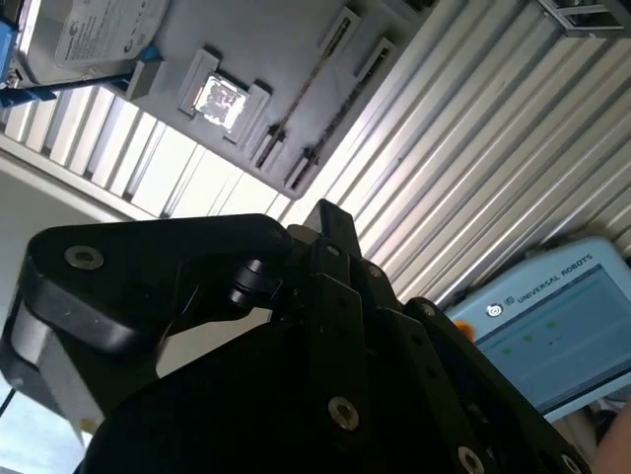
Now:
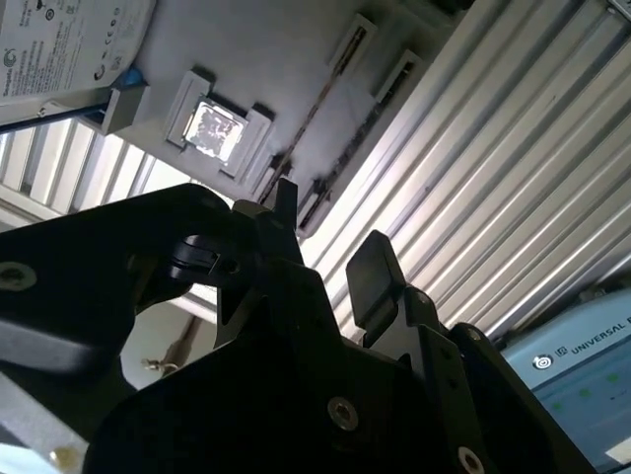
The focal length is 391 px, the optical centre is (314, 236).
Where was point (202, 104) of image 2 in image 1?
[211, 78]
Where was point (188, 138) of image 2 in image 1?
[198, 108]
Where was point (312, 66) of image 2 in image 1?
[305, 49]
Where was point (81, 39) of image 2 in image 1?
[120, 17]
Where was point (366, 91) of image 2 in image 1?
[349, 72]
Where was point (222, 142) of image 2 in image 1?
[227, 112]
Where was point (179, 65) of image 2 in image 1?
[193, 44]
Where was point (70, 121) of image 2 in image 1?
[91, 90]
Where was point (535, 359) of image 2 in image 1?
[488, 308]
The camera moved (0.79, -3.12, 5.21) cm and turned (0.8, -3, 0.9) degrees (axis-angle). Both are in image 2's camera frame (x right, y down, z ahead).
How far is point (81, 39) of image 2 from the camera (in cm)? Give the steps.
Same point in image 1: (120, 17)
Lens distortion: small
Corrected for the turn = (120, 17) rotated by (-0.8, 3, -0.9) degrees = (143, 32)
Shift in x = 143 - 81 = 62 px
Pixels from centre = 143 - 314 = -171 px
Depth = (focal length * move right - pixels from centre * move ahead) / shift = (391 * 0.79 - (-171) * 5.21) / 62 = (308.89 - (-890.91)) / 62 = 1199.8 / 62 = 19.4 cm
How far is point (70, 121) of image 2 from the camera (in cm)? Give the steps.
Same point in image 1: (91, 90)
Lens distortion: small
Corrected for the turn = (91, 90) rotated by (-0.8, 3, -0.9) degrees = (116, 103)
Shift in x = 116 - 70 = 46 px
Pixels from centre = 116 - 314 = -198 px
Depth = (focal length * move right - pixels from centre * move ahead) / shift = (391 * 0.79 - (-198) * 5.21) / 46 = (308.89 - (-1031.58)) / 46 = 1340.47 / 46 = 29.1 cm
